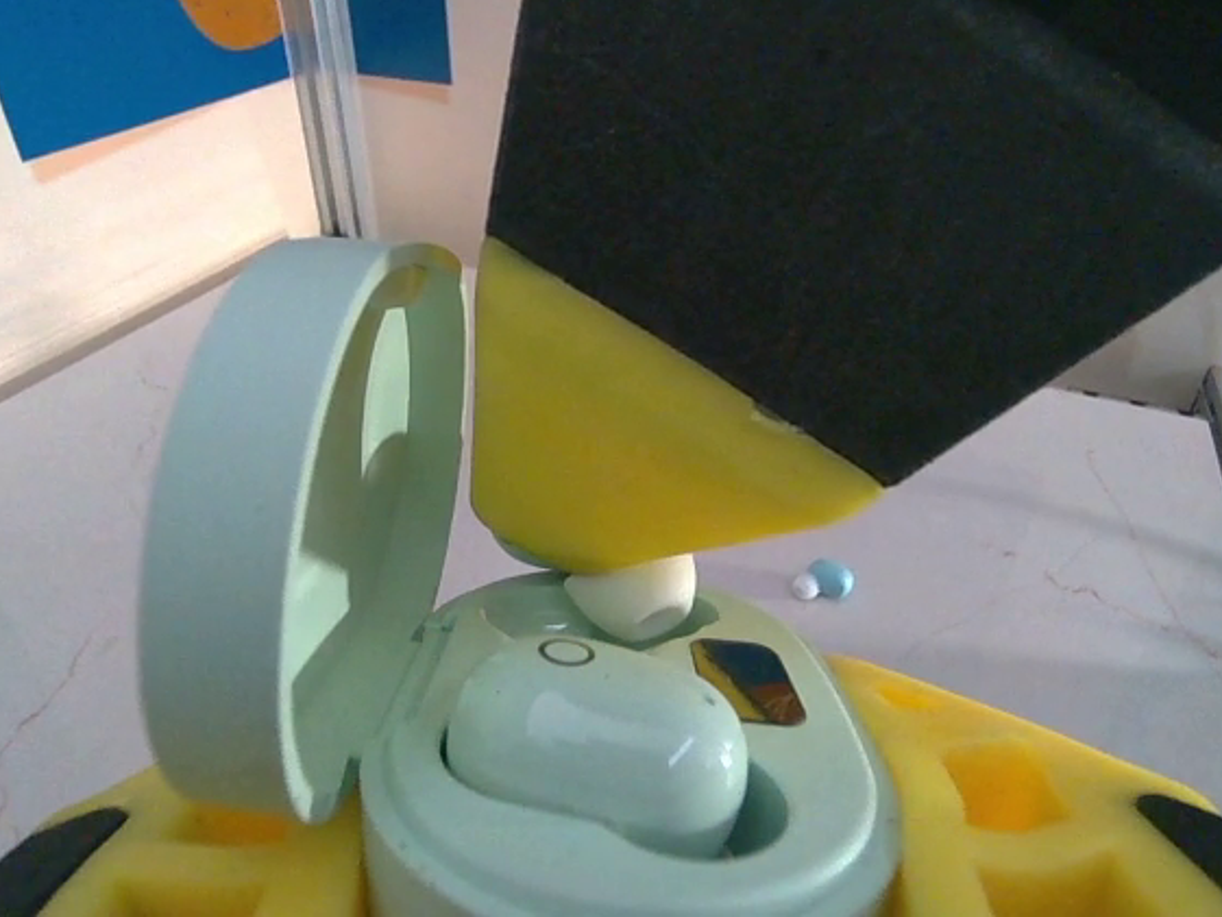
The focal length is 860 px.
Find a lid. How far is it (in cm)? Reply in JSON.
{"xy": [301, 367], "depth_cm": 4.5}
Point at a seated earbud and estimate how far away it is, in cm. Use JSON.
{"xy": [573, 726], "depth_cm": 5.6}
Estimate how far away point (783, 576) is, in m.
0.418
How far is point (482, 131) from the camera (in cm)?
73.5
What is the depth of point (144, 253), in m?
0.637
